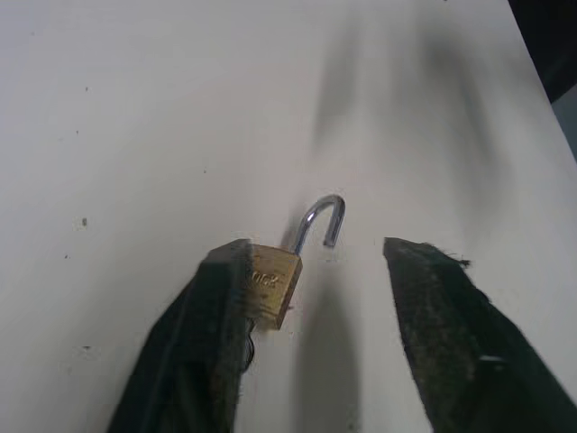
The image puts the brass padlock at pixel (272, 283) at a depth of 10.8 centimeters.
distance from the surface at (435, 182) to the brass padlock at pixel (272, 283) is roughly 11.0 centimeters
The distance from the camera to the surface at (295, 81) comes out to 19.8 centimeters.
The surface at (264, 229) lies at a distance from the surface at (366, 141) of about 8.1 centimeters.
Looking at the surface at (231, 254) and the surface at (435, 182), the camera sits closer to the surface at (231, 254).
